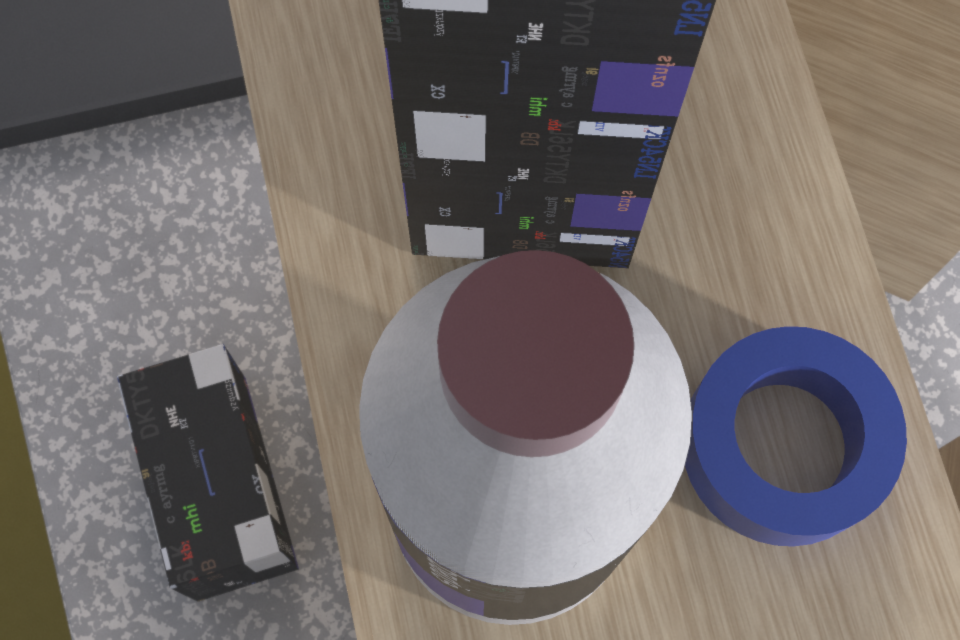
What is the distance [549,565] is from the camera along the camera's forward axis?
235 mm

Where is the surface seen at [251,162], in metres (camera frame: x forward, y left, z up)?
(0.841, 0.143, 0.099)

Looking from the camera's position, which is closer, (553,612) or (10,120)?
(553,612)

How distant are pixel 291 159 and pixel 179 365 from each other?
1.233 feet

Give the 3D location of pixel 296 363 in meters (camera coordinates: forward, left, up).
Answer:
(0.802, 0.110, -0.026)

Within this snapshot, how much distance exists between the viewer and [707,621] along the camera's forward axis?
1.095 feet

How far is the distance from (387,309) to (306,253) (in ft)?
0.090

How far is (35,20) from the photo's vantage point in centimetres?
86.6

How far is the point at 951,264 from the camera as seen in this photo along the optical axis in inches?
32.36

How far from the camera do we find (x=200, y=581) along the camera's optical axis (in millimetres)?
699

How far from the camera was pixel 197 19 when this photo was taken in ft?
2.844

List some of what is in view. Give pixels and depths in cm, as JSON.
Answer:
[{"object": "box", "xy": [206, 474], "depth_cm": 70.6}]

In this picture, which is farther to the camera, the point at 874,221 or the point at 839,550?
the point at 874,221

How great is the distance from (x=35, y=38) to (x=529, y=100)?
2.219 feet

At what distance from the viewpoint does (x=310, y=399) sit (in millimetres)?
350

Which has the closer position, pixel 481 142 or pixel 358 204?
pixel 481 142

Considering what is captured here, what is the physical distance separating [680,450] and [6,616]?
4.768 ft

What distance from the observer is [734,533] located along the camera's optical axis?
13.40 inches
